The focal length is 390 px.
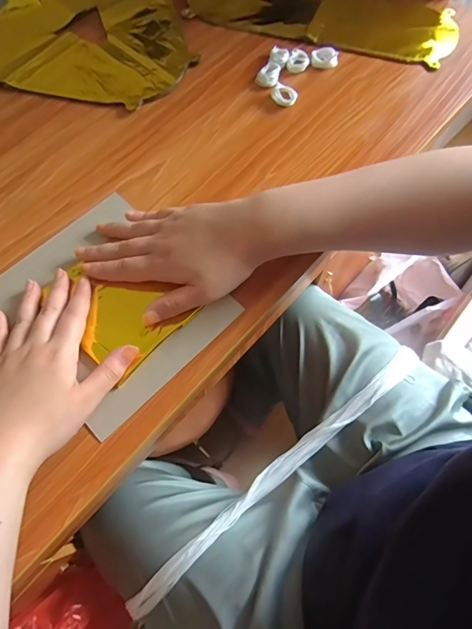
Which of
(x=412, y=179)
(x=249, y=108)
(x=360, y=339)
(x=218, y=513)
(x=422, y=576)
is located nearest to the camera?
(x=422, y=576)

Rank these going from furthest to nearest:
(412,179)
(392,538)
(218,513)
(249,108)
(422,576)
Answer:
(218,513), (249,108), (412,179), (392,538), (422,576)

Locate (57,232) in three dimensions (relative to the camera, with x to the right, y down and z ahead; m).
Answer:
(-0.179, -0.082, 0.392)

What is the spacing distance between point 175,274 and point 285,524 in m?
0.34

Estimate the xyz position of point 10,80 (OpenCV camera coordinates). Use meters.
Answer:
(-0.275, -0.285, 0.474)

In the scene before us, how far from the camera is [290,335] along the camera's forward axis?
1.941ft

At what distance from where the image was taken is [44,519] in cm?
28.4

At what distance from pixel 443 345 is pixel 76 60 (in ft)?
2.24

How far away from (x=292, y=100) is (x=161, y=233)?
0.796ft

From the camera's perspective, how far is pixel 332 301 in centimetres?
61.2

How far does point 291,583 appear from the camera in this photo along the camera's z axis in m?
0.44

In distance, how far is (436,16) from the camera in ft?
1.69

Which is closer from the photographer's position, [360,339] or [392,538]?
[392,538]

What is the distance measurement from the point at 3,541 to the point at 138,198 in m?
0.31

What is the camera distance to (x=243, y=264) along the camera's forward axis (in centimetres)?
32.2

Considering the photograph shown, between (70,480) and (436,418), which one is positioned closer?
(70,480)

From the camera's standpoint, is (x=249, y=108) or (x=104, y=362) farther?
(x=249, y=108)

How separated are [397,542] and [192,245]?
0.910 ft

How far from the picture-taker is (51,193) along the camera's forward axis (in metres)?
0.41

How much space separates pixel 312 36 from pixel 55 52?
322 millimetres

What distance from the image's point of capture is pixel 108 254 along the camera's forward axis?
13.91 inches

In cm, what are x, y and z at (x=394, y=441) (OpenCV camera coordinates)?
(19.5, 15.7, 48.0)

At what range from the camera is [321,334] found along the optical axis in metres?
0.56
